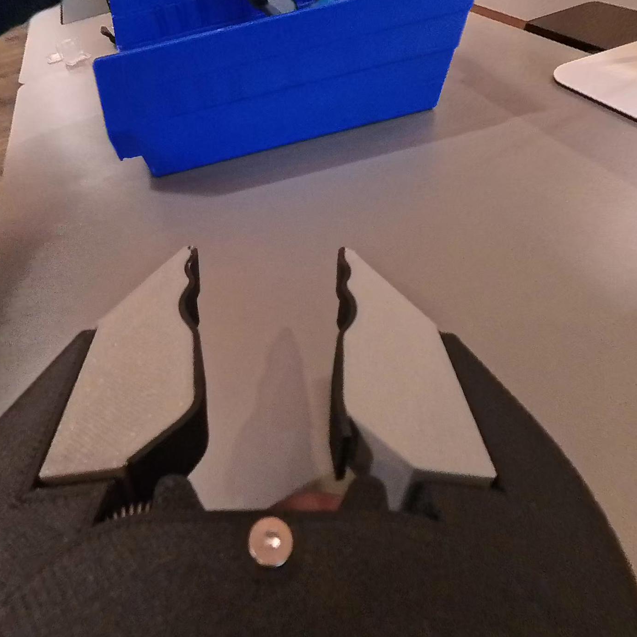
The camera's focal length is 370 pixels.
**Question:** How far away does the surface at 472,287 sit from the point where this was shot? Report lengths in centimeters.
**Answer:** I'd say 22.9 centimeters.

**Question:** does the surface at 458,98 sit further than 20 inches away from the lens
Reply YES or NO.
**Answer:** NO

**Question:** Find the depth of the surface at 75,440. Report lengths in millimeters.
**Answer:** I'd say 63 millimeters.

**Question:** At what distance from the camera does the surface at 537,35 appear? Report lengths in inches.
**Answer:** 16.3 inches or so.

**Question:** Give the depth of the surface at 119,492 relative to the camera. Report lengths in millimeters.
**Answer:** Close to 61 millimeters.

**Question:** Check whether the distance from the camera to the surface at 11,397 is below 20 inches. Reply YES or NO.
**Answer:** YES

